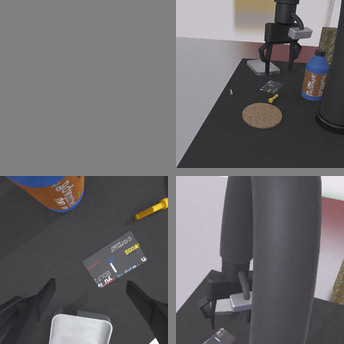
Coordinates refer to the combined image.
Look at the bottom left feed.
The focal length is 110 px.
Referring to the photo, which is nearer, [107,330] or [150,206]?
[150,206]

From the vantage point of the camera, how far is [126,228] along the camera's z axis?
16.5 centimetres

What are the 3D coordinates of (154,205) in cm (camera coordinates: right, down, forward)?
(9.8, -7.6, 15.8)

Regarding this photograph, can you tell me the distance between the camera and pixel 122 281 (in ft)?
0.602

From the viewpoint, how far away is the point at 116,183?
15.1cm

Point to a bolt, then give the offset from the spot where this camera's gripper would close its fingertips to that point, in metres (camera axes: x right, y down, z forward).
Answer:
(149,210), offset (0.078, -0.098, 0.007)

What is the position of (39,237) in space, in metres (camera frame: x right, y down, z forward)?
(-0.067, -0.034, 0.166)

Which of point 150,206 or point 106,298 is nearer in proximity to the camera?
point 150,206

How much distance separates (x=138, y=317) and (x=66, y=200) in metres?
0.215

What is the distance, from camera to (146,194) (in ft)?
0.508

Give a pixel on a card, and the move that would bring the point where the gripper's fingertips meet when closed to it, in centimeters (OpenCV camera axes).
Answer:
(114, 259), offset (3.9, -3.3, 3.1)

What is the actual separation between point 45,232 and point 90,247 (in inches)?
2.79

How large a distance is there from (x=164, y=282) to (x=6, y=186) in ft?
0.906

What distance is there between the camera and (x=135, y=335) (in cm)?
20.8

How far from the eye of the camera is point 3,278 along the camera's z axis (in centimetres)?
18.0

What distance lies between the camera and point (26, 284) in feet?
0.600

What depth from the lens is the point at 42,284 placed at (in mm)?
183

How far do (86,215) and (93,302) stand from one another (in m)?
0.142
